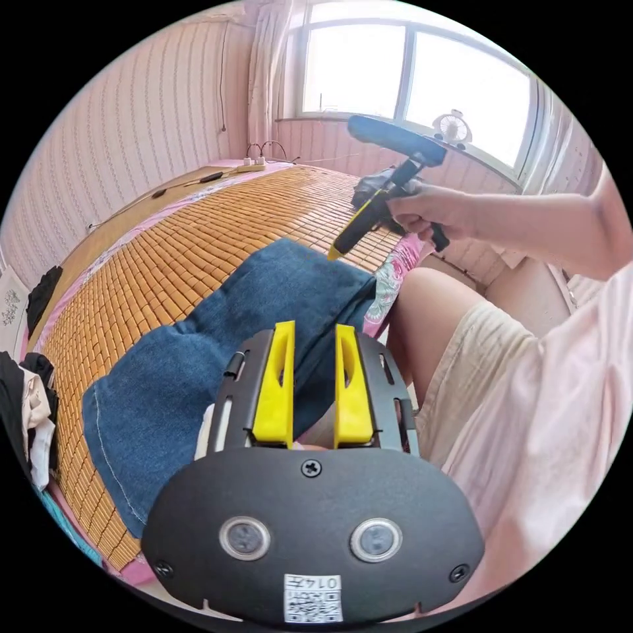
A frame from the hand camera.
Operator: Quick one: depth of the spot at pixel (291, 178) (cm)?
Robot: About 101 centimetres.
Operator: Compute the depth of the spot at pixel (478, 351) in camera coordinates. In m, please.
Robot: The camera is 0.24 metres from the spot at pixel (478, 351).
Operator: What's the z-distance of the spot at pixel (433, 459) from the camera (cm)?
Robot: It's roughly 21 centimetres from the lens.
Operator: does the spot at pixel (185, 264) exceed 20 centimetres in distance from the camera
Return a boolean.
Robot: true
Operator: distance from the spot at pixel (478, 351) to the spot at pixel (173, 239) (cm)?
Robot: The distance is about 102 centimetres.
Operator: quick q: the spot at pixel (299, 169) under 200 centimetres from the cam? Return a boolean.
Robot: true
